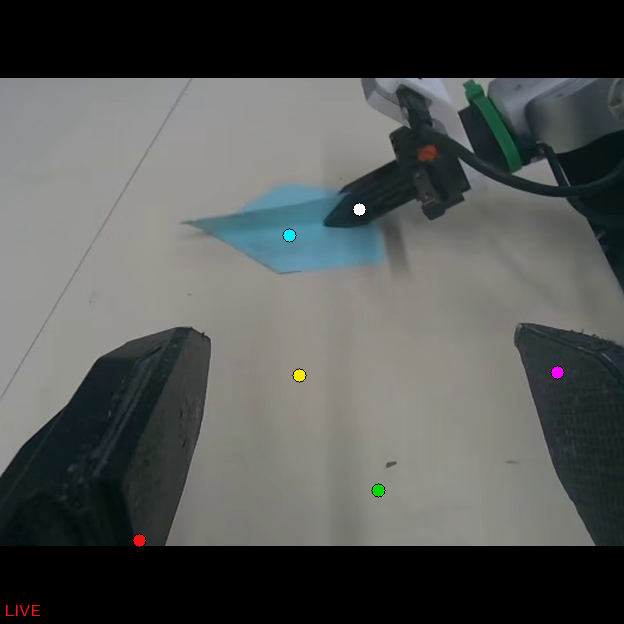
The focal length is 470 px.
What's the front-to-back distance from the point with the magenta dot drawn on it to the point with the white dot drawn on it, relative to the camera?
Estimated 26.4 cm.
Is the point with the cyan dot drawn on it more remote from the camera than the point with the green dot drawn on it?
Yep.
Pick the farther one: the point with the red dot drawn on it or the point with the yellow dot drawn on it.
The point with the yellow dot drawn on it is deeper.
